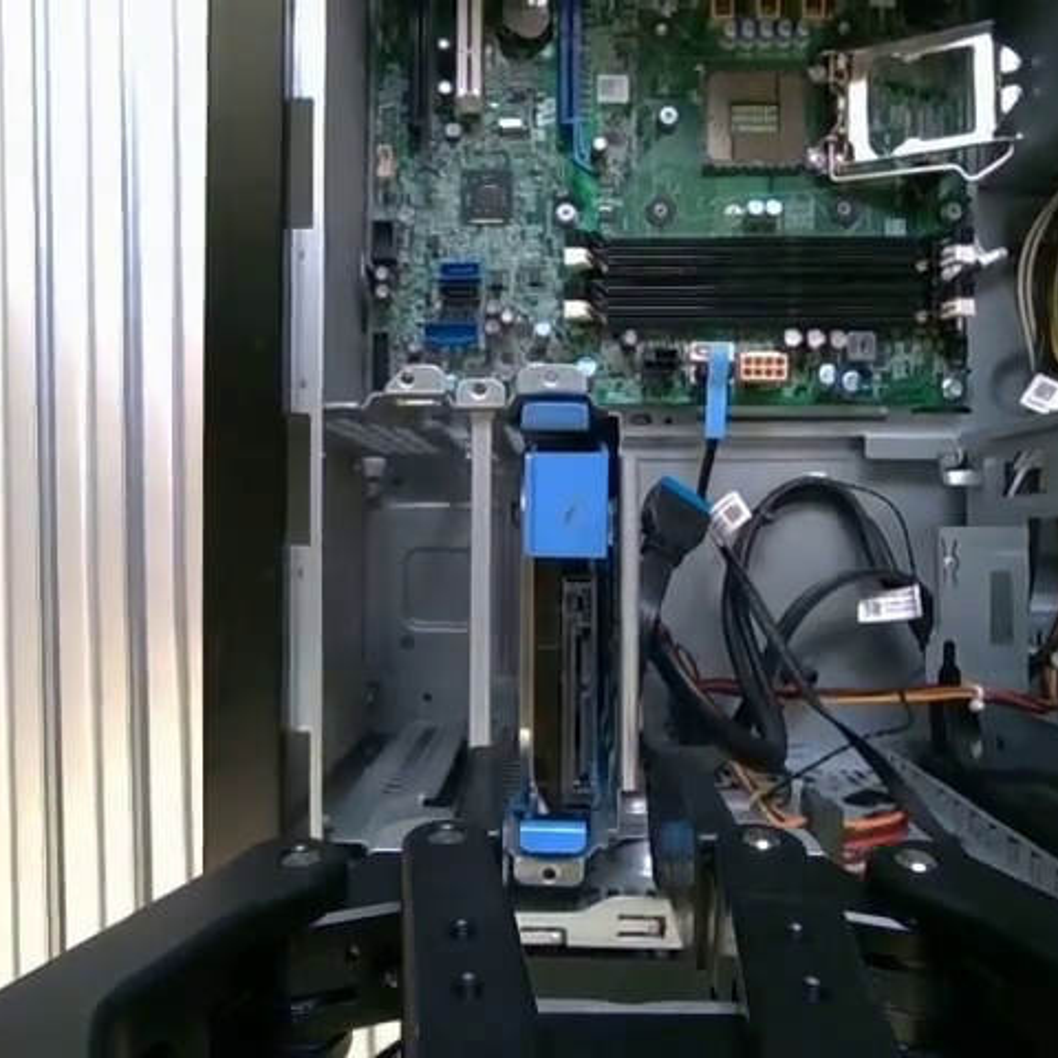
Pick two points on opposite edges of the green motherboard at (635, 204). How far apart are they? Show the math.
Real size ≈ 24.4 cm
Edge pixels: (373, 204), (964, 204)
Size in the image = 964 - 373 = 591 px
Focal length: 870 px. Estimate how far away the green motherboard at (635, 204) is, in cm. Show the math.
Distance = focal length · real size / size in the image = 870 · 24.4 / 591 = 35.9 cm
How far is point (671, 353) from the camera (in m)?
0.350
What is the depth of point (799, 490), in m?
0.369
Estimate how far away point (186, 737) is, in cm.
38.9
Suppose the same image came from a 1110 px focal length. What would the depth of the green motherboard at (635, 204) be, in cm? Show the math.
Distance = focal length · real size / size in the image = 1110 · 24.4 / 591 = 45.8 cm
